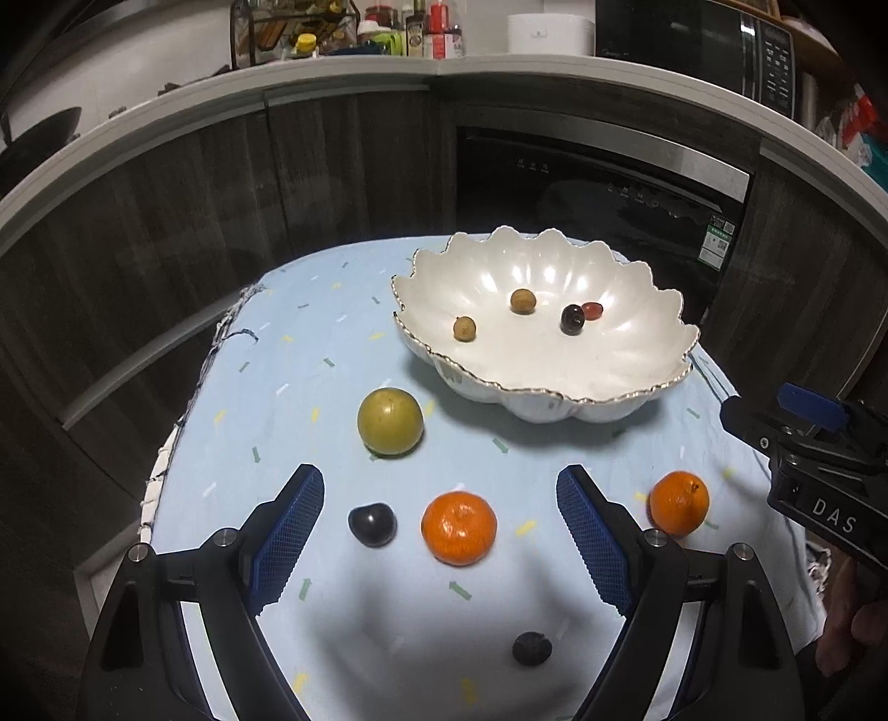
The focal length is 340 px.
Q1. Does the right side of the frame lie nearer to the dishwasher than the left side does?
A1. yes

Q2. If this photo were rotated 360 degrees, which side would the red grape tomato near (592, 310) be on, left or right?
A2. right

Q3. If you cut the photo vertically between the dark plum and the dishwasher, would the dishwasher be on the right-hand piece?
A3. yes

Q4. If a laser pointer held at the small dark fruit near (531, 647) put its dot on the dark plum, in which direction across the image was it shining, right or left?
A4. left

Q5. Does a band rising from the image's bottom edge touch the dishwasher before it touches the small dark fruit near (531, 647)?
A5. no

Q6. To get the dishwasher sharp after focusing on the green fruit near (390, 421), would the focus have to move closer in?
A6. no

